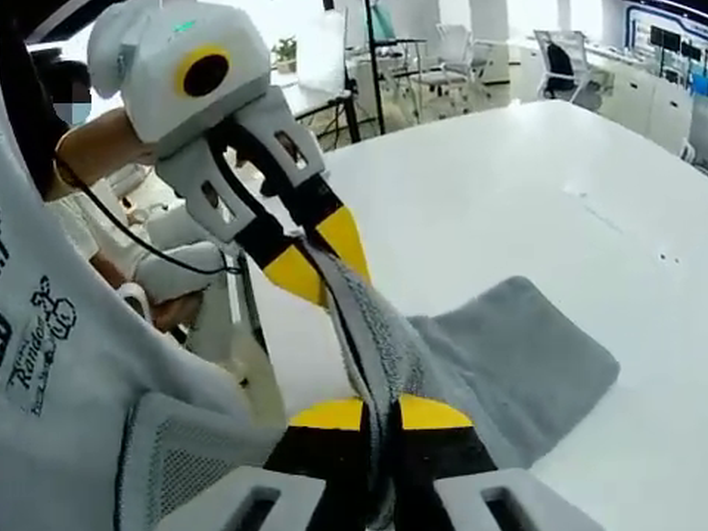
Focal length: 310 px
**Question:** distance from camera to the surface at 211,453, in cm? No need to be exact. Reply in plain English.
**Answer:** Looks like 21 centimeters.

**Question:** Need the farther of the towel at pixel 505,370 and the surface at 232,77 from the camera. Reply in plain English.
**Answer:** I'd go with the towel at pixel 505,370.

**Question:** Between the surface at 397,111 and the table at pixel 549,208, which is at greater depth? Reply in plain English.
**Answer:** The surface at 397,111 is the farther one.

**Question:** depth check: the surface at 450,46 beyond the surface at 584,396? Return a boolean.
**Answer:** true

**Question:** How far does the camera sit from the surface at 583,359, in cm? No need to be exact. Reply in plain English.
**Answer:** About 27 centimeters from the camera.

